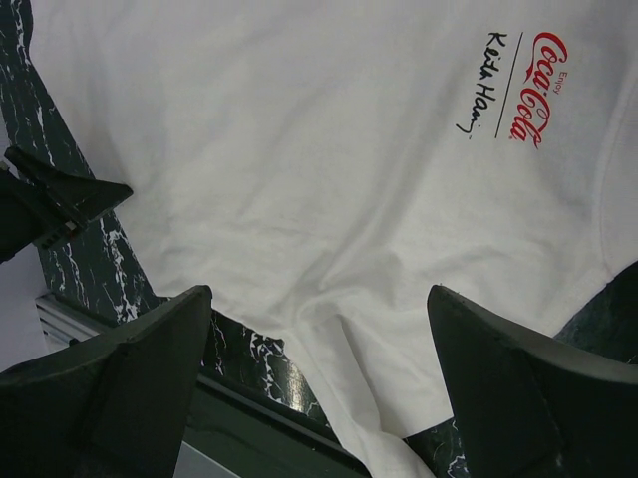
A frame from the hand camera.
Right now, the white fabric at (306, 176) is 20.3 centimeters from the gripper tips.
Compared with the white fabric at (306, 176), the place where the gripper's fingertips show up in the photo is lower.
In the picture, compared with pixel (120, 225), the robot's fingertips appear lower.
